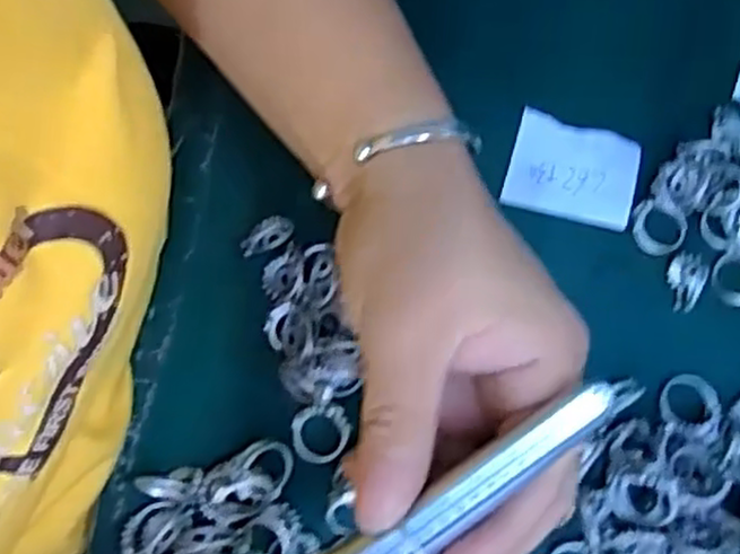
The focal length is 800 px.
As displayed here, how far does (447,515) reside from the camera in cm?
21.7

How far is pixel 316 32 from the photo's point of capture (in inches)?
10.03

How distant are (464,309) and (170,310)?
14.7cm

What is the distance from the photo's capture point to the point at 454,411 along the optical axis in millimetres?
252

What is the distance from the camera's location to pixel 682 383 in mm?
313

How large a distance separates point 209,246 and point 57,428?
103 mm

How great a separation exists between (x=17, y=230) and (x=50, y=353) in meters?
0.04

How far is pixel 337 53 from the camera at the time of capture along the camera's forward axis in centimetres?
25.3

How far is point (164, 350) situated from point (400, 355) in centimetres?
13.6

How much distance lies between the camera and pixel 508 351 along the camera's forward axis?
0.23 m

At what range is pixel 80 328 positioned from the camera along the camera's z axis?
0.742 ft

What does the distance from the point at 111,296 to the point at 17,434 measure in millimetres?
43

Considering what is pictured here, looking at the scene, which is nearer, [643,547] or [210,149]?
[643,547]

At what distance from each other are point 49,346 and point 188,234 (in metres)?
0.11

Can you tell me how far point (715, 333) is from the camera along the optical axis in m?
0.31

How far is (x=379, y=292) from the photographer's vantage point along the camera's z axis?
0.731 feet

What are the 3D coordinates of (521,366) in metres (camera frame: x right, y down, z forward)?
(0.043, 0.024, 0.225)

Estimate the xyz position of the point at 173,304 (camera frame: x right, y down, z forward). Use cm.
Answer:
(-7.6, 0.9, 32.3)

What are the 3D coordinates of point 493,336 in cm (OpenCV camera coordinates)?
(3.5, 1.6, 22.6)
